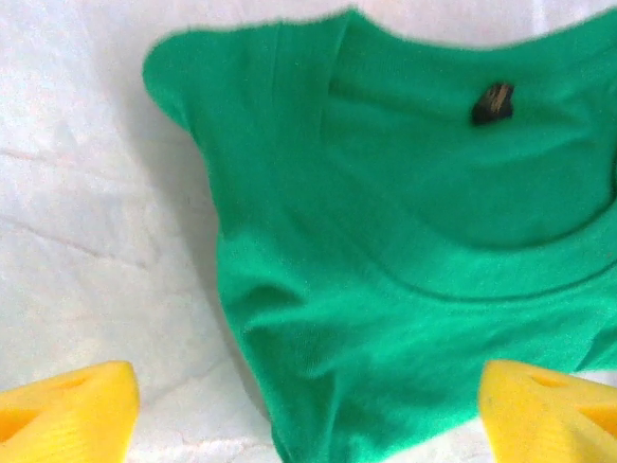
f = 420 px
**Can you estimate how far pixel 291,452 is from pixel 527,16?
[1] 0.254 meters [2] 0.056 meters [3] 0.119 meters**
[1]

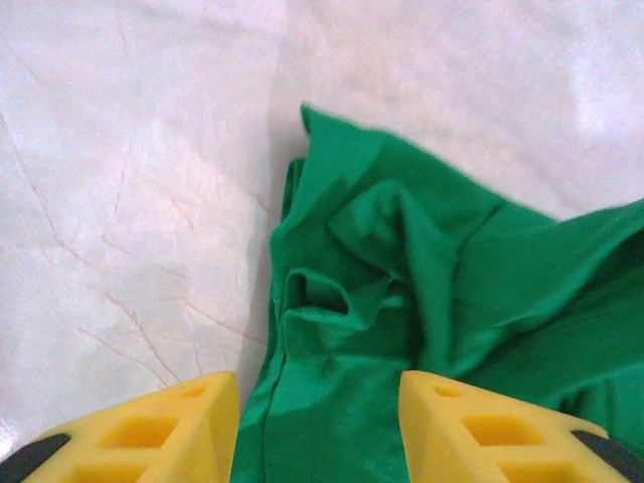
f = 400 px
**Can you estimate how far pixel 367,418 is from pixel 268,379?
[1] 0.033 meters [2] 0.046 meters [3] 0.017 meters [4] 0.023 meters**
[2]

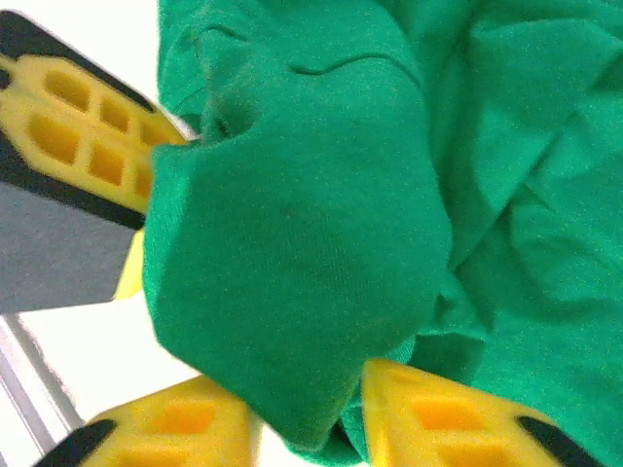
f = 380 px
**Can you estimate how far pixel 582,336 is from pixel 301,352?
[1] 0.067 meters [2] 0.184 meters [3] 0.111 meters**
[3]

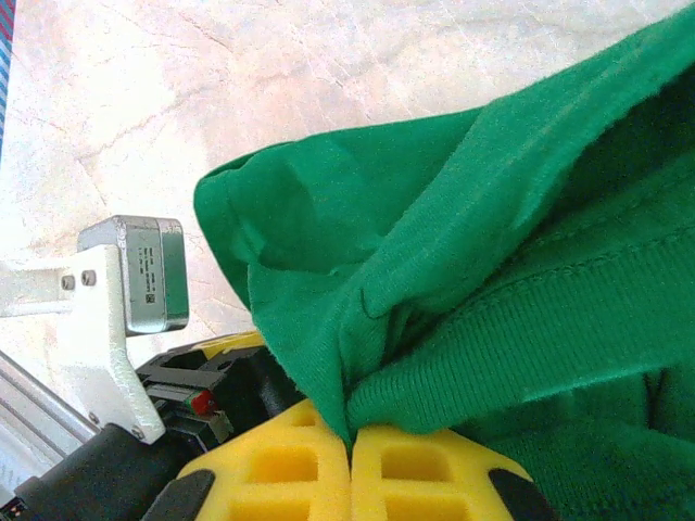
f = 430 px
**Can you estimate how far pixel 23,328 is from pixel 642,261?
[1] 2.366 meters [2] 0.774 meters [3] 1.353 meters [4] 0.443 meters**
[4]

